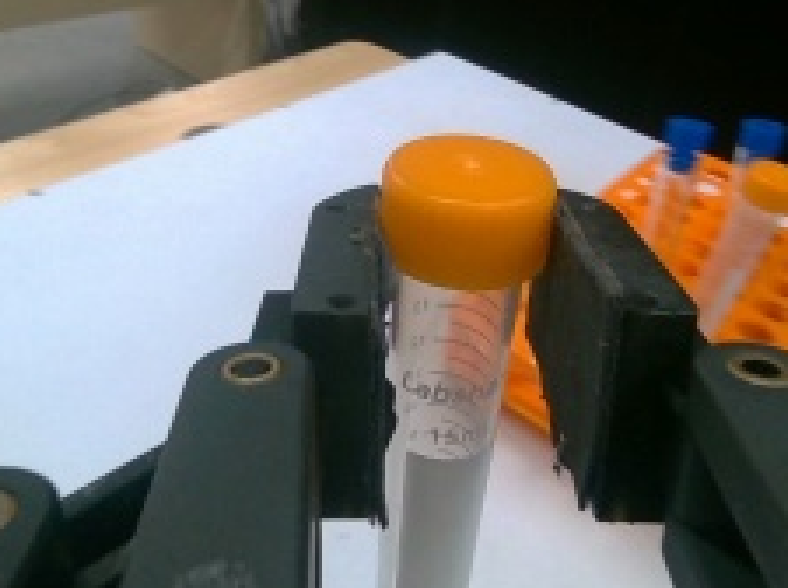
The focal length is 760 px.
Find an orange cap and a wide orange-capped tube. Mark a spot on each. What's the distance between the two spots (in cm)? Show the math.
Orange cap: at (775, 183), depth ≈ 27.3 cm
Wide orange-capped tube: at (467, 183), depth ≈ 9.8 cm
Difference in the image plane ≈ 13.2 cm
Depth difference = 27.3 - 9.8 = 17.5 cm
Total distance = sqrt(difference in the image plane^2 + depth difference^2) = sqrt(13.2^2 + 17.5^2) = 21.9 cm
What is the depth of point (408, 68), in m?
0.666
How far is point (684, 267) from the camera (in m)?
0.371
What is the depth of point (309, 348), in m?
0.079
